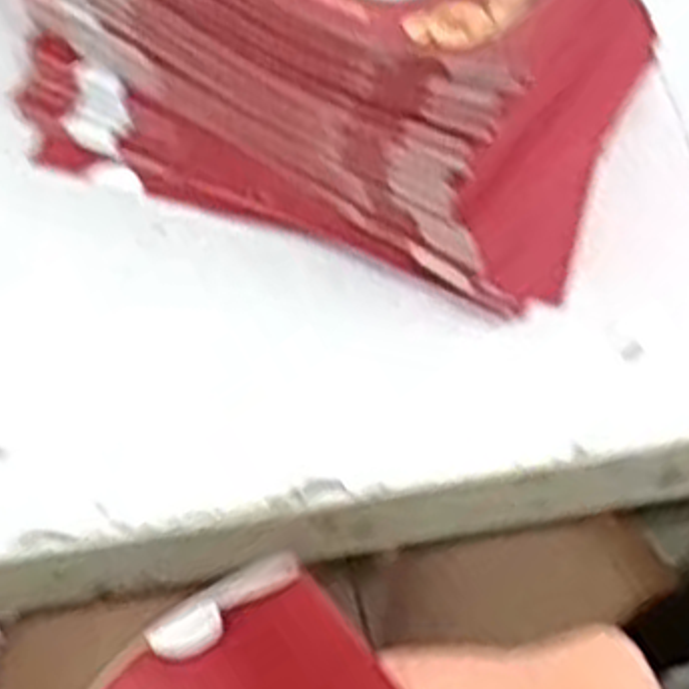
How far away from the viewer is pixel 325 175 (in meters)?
0.380

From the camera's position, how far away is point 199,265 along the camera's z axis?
387 mm

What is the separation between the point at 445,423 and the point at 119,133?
0.398 ft

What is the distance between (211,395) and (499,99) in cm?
10.4

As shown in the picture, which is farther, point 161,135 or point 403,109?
point 161,135

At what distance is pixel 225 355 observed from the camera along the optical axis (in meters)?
0.376

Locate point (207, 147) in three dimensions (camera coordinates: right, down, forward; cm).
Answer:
(-3.8, -5.4, 39.7)

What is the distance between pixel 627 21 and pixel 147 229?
0.475ft

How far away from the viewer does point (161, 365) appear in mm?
374

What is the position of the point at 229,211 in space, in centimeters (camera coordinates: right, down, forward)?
(-3.1, -3.6, 39.2)

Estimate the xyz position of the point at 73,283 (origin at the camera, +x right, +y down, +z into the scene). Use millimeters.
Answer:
(-72, -16, 386)

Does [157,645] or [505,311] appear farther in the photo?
[505,311]

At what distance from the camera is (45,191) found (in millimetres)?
395

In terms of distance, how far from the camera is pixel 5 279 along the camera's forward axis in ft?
1.264

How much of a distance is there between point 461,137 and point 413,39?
0.086 feet

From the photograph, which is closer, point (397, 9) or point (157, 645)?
point (157, 645)

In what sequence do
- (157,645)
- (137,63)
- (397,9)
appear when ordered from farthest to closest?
(137,63)
(397,9)
(157,645)

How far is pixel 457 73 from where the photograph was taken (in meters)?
0.341

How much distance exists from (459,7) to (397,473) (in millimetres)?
114

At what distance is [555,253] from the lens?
389 millimetres

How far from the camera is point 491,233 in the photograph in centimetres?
36.7

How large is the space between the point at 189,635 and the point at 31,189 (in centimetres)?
17.4

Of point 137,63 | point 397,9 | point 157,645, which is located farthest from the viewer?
point 137,63
